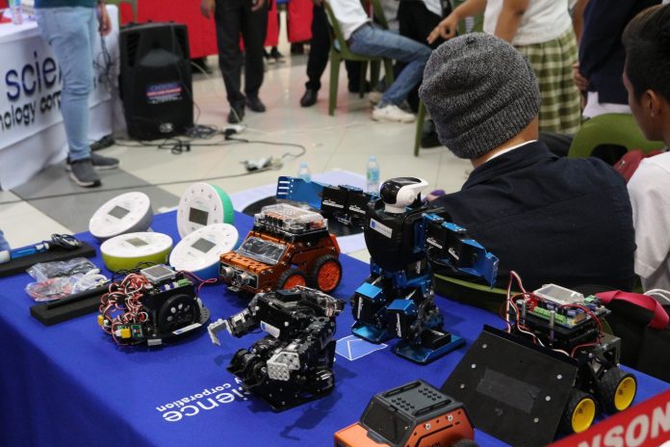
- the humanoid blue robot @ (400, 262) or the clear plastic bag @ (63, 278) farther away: the clear plastic bag
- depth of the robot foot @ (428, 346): 8 ft
